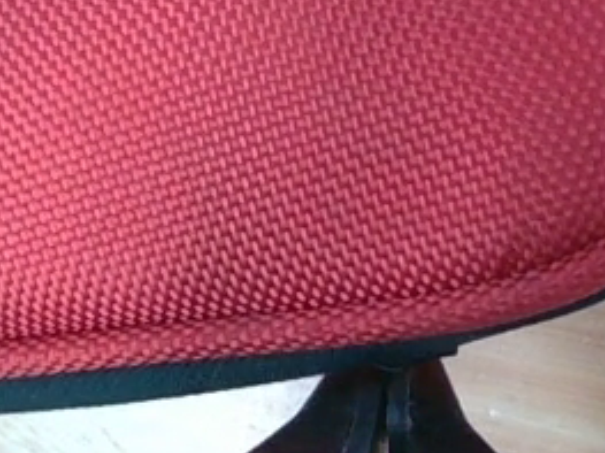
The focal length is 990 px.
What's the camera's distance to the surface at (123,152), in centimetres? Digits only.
11.2
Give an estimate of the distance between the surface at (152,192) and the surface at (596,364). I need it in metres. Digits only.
0.117
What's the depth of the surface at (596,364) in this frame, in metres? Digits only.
0.194
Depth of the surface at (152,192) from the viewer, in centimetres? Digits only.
11.1
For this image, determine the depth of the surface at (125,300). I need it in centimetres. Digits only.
11.4
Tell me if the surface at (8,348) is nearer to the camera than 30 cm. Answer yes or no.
Yes.
